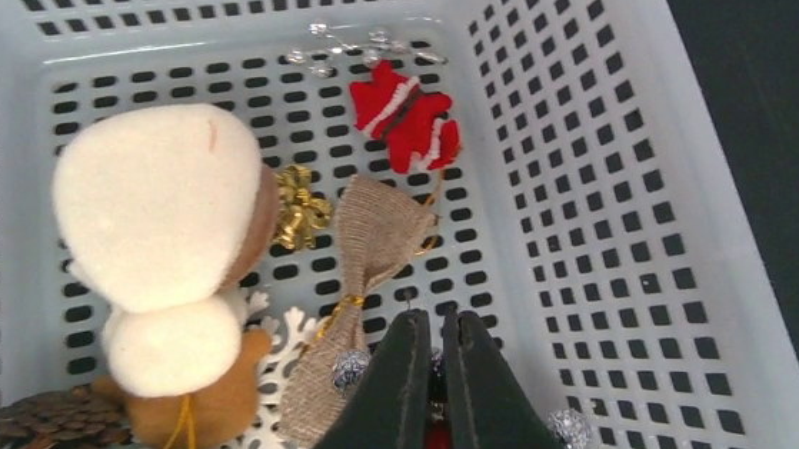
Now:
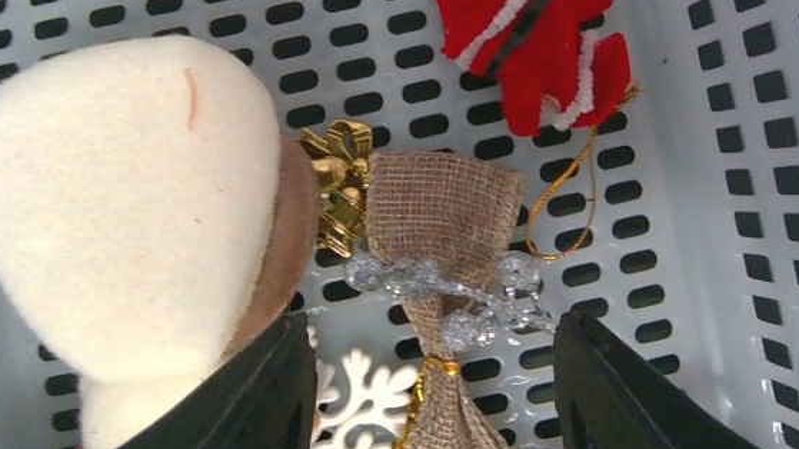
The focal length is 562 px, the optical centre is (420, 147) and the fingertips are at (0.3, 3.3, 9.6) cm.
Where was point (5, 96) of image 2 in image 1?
[92, 132]
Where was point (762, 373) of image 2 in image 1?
[542, 316]
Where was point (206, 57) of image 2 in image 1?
[221, 114]
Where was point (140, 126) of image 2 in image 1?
[178, 151]
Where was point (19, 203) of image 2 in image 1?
[93, 196]
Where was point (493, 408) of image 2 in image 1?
[373, 328]
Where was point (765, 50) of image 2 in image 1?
[524, 126]
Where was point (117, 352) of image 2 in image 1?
[148, 289]
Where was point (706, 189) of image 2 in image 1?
[506, 209]
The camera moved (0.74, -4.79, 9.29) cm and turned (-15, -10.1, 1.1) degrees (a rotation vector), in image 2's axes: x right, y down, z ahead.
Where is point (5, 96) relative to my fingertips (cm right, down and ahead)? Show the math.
Match in image 1: (92, 132)
Lens distortion: small
With the camera's turn undone = (92, 132) rotated by (15, 10.1, -1.1) degrees = (203, -7)
Disparity in x = 203 − 5 = 198 px
Pixels from centre = 203 − 420 = -217 px
Depth = (focal length × move right − pixels from centre × move ahead) ÷ disparity = (562 × 0.74 − (-217) × 9.29) ÷ 198 = (415.88 − (-2015.93)) ÷ 198 = 2431.81 ÷ 198 = 12.3 cm
Right of the camera = (x − centre x) × depth ÷ focal length = (5 − 420) × 12.3 ÷ 562 = -9.1 cm
Down from the camera = (y − centre y) × depth ÷ focal length = (96 − 147) × 12.3 ÷ 562 = -1.1 cm
From the fingertips = (right, down, depth) − fingertips = (-9.1, -1.1, 12.3) − (0.3, 3.3, 9.6) = (-9.4, -4.4, 2.7) cm
Is that point where the fingertips would close? no
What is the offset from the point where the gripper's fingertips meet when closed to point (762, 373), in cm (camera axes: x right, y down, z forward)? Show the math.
Match in image 1: (542, 316)
Lens distortion: small
With the camera's turn undone = (542, 316) rotated by (15, 10.1, -1.1) degrees = (646, 165)
Disparity in y = 165 − 373 = -208 px
Pixels from centre = 165 − 147 = 18 px
Depth = (focal length × move down − pixels from centre × move ahead) ÷ disparity = (562 × (-4.79) − 18 × 9.29) ÷ (-208) = (-2691.98 − 167.22) ÷ (-208) = -2859.2 ÷ (-208) = 13.7 cm
Right of the camera = (x − centre x) × depth ÷ focal length = (762 − 420) × 13.7 ÷ 562 = 8.3 cm
Down from the camera = (y − centre y) × depth ÷ focal length = (373 − 147) × 13.7 ÷ 562 = 5.5 cm
From the fingertips = (right, down, depth) − fingertips = (8.3, 5.5, 13.7) − (0.3, 3.3, 9.6) = (8.0, 2.2, 4.1) cm
Is that point where the fingertips would close? no
